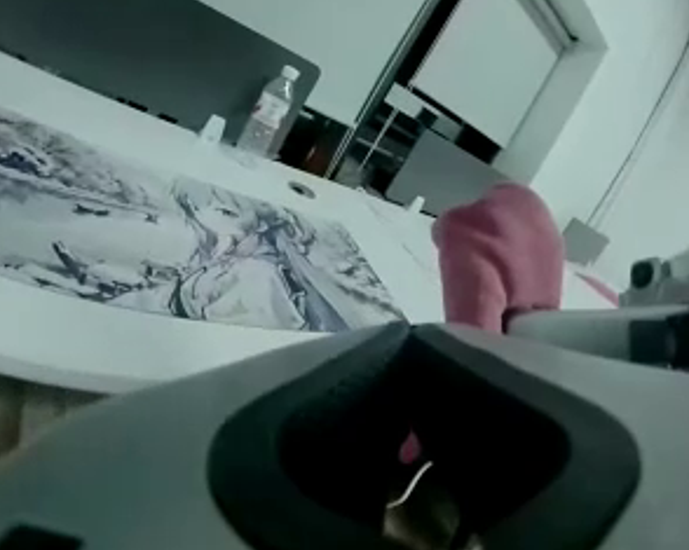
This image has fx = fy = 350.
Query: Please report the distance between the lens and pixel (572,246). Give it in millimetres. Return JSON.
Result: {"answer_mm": 1859}
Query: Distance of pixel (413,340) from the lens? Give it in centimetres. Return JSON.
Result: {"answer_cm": 11.0}
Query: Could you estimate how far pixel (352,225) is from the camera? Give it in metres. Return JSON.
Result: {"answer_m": 0.763}
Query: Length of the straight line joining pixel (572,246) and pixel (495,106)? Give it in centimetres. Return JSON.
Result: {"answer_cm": 108.0}
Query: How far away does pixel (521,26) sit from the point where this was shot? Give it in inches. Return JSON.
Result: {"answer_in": 41.8}
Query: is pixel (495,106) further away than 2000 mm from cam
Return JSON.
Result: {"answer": false}
